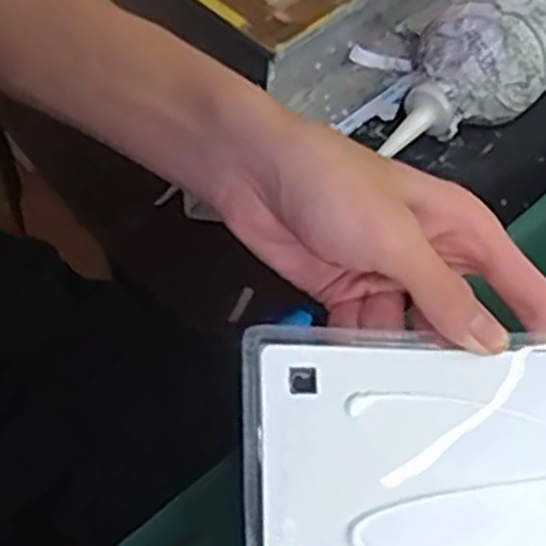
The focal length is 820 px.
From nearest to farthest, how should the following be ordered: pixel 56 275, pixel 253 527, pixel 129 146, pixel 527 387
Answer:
1. pixel 253 527
2. pixel 527 387
3. pixel 129 146
4. pixel 56 275

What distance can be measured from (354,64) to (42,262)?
258mm

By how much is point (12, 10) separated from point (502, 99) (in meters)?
0.256

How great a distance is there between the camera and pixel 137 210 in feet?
3.053

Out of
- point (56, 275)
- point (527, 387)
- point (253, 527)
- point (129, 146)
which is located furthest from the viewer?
point (56, 275)

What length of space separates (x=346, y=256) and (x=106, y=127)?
5.06 inches

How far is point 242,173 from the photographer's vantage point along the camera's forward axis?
0.319m

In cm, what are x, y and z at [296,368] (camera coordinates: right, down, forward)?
(0.9, 3.4, 30.0)

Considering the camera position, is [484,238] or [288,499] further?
[484,238]

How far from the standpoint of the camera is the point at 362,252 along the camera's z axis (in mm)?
297

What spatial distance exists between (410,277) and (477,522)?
8.7cm

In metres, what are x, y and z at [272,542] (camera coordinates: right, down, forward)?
(0.000, 0.088, 0.275)

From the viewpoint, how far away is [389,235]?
11.56 inches

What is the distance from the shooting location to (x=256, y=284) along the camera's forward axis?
893 mm

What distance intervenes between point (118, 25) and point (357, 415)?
0.197m

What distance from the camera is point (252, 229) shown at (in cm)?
32.9

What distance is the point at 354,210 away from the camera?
0.295m

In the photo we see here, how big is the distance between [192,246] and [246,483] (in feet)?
2.129

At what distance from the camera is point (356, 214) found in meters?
0.295

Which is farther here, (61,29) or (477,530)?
(61,29)

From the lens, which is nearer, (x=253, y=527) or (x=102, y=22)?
(x=253, y=527)

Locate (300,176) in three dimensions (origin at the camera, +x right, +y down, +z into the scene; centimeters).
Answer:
(1.0, -3.5, 29.9)

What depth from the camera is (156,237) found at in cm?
92.5
